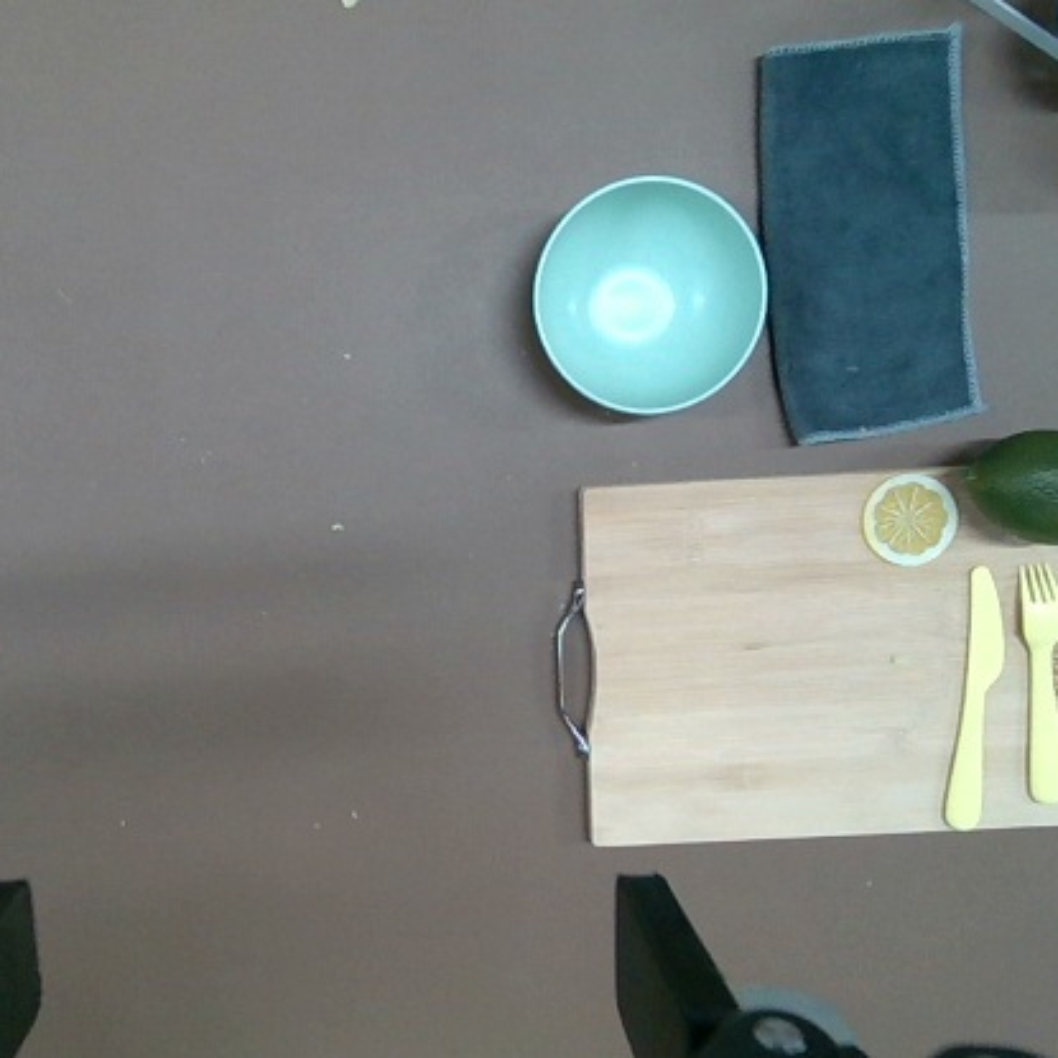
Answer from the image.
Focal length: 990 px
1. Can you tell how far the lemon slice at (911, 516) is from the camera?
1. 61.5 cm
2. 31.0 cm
1
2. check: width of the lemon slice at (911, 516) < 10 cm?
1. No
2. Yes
2
